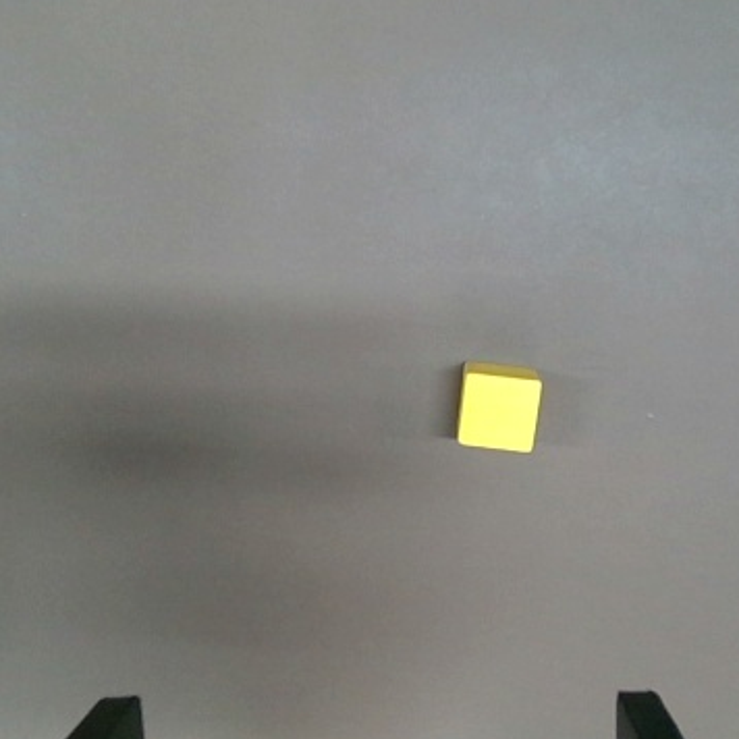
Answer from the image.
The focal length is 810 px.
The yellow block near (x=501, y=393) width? 5.0 cm
